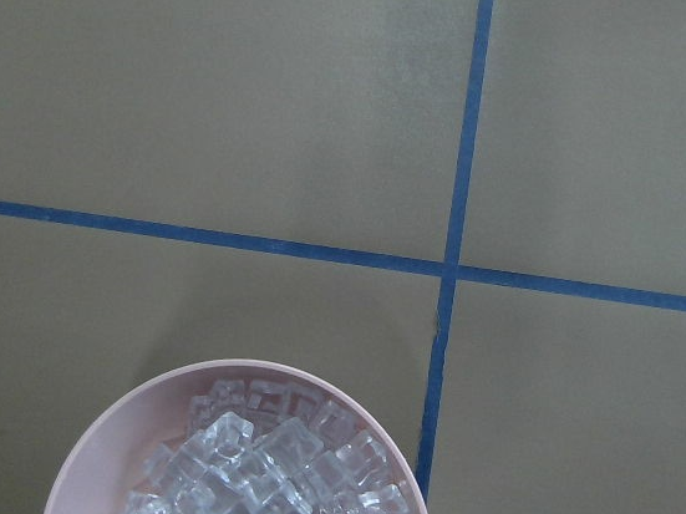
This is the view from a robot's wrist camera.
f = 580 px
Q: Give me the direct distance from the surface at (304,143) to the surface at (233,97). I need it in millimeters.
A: Best guess: 63 millimeters.
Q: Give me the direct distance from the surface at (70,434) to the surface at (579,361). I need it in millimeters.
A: Best guess: 349 millimeters.
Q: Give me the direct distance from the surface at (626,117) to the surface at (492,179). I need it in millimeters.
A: Best guess: 103 millimeters.
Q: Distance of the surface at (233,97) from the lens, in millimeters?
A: It's about 420 millimeters away.
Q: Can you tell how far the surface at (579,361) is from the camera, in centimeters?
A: Around 38.0 centimeters.
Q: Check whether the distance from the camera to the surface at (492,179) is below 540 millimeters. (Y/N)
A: Y
